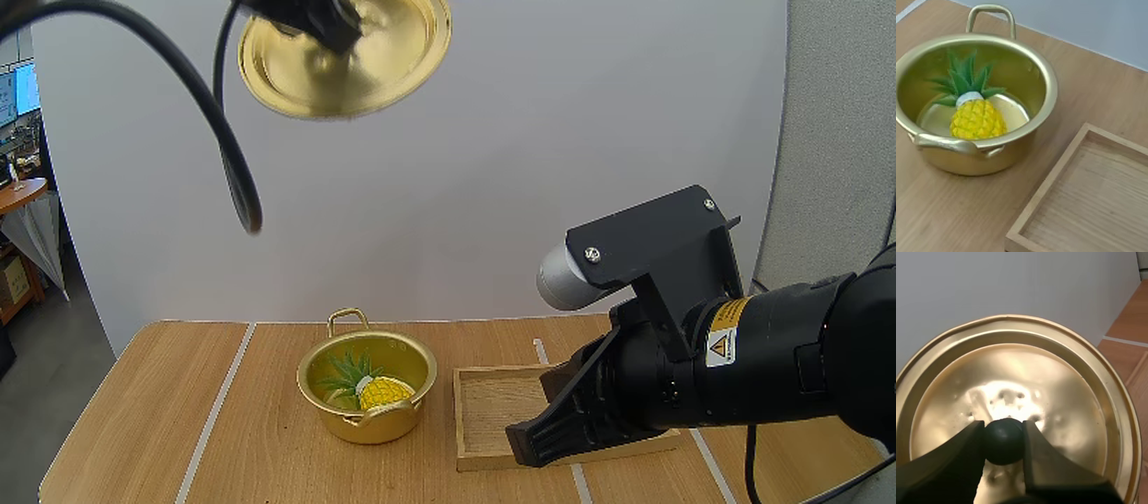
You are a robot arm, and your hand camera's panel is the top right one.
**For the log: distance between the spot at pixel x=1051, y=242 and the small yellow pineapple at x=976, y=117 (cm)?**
~13.4 centimetres

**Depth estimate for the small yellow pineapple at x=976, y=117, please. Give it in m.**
~0.400 metres

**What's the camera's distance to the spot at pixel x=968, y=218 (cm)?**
~38.9 centimetres

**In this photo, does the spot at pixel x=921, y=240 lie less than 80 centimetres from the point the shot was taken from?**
yes

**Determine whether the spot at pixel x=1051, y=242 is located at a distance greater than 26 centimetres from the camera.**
yes

